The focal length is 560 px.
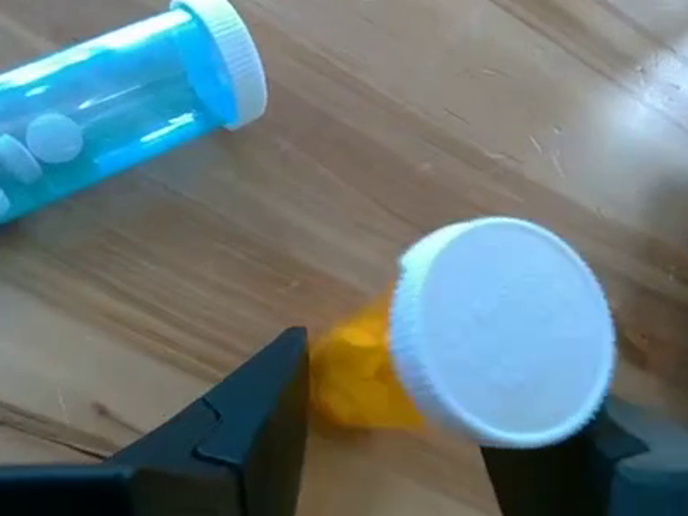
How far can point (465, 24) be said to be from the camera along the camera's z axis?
15.9 centimetres

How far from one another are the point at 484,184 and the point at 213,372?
8.4 cm

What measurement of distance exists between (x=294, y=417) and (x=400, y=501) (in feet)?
0.156

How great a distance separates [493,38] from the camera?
0.162 meters

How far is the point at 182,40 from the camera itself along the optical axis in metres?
0.103

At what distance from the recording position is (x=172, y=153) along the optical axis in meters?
0.119

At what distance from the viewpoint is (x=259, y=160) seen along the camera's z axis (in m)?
0.126

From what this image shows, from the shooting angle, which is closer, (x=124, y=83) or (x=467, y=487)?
(x=124, y=83)

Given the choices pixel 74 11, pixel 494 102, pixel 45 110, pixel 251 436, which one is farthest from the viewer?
pixel 494 102

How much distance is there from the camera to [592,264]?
6.00 inches

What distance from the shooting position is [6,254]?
0.103 meters

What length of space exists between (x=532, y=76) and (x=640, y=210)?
0.168 ft

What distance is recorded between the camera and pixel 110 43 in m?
0.100

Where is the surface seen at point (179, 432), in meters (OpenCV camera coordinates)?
(-0.019, 0.020, 0.064)

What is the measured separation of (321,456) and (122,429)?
0.128 feet

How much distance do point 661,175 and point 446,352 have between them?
0.502ft

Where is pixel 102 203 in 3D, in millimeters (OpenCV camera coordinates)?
(-49, -11, 111)

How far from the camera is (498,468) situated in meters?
0.091

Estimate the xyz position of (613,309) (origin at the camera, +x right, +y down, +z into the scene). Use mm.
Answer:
(73, 14, 151)

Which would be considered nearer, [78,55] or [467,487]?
[78,55]

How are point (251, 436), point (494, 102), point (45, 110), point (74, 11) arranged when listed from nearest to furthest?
point (251, 436), point (45, 110), point (74, 11), point (494, 102)

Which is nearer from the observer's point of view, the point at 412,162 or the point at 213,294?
the point at 213,294
